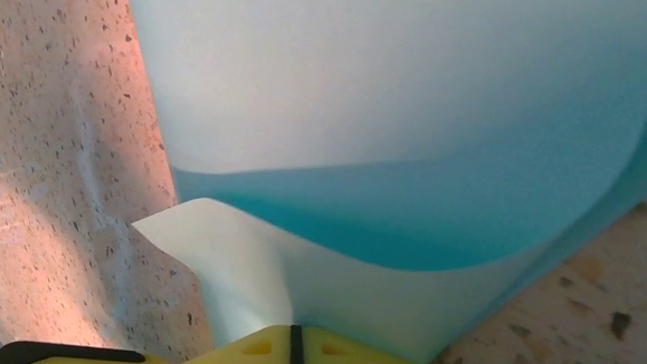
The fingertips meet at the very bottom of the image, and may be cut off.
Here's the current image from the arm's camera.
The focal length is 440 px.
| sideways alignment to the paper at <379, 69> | right by 1.2cm |
